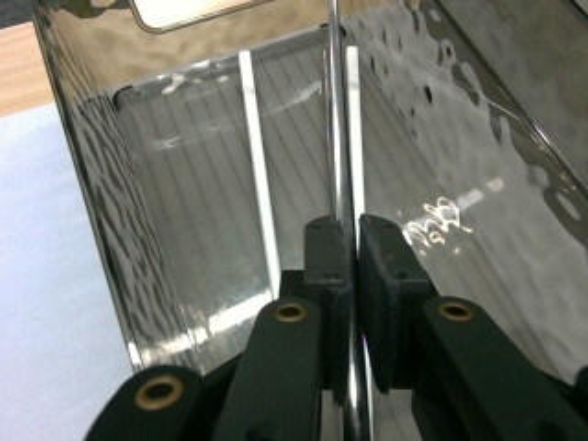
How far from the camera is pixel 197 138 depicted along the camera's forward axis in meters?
0.223

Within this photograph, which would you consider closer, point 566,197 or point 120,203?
point 566,197

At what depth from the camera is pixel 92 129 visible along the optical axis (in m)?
0.167

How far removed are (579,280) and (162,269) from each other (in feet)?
0.579

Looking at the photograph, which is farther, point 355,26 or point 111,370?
point 355,26

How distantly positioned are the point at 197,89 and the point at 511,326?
0.211 metres

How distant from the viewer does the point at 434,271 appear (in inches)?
7.60

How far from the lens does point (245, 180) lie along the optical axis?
8.40 inches

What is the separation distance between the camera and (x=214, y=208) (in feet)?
0.680

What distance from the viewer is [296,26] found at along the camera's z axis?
0.815 feet

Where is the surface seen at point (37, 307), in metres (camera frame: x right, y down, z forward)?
(-0.120, 0.041, 0.193)

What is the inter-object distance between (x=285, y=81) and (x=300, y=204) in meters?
0.081

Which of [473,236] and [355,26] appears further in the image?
[355,26]

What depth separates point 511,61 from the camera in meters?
0.200

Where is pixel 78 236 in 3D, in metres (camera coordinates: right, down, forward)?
(-0.108, 0.008, 0.206)

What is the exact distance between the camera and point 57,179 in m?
0.219

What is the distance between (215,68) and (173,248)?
0.114 meters
